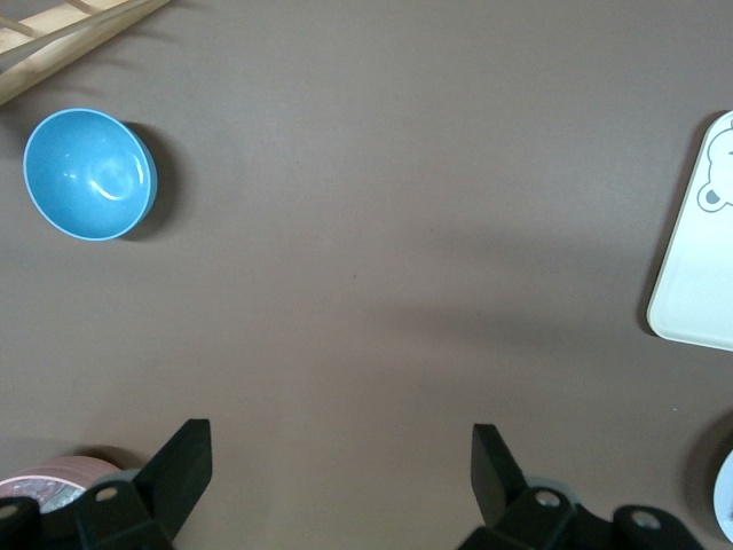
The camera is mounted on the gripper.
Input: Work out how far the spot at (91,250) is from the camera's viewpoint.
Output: 53.0 cm
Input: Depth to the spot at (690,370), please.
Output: 54.9 cm
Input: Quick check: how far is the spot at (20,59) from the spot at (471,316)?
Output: 57.7 cm
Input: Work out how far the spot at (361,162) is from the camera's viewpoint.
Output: 50.3 cm
